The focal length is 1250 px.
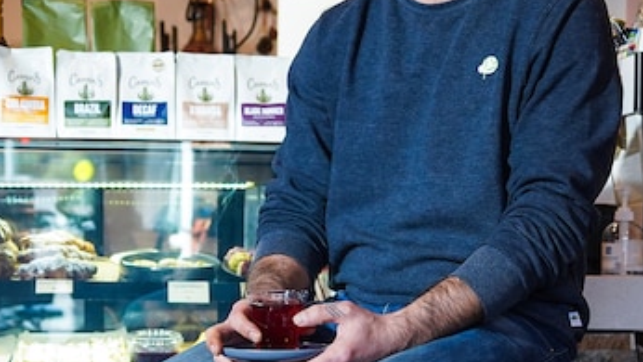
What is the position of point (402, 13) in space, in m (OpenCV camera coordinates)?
(0.12, -0.25, 1.85)

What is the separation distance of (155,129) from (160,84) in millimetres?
92

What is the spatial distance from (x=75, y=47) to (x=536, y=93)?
1.26 m

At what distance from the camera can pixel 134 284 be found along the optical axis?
8.64 feet

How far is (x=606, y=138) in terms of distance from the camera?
5.54 ft

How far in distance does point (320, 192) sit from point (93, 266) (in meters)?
0.89

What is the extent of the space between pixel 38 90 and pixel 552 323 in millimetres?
1300

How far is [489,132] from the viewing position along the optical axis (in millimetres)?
1711

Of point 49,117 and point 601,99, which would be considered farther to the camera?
point 49,117

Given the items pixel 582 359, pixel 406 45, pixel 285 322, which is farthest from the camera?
pixel 582 359

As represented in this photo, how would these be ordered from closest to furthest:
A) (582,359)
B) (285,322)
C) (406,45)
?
(285,322)
(406,45)
(582,359)

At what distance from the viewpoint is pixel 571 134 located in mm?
1655

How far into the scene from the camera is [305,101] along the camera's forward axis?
1.95 metres

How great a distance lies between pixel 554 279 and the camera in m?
1.63

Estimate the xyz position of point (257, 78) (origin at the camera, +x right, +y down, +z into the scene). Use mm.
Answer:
(-133, -212, 2595)

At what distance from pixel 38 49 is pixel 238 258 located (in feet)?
1.97

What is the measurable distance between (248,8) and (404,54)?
4.54 meters

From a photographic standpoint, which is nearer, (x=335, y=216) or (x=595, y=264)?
(x=335, y=216)

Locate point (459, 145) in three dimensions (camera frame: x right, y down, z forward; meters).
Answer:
(0.19, -0.05, 1.73)

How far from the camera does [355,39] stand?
1888 millimetres

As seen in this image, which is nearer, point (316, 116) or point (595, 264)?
point (316, 116)

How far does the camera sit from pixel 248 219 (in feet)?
8.80

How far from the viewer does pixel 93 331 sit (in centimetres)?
270
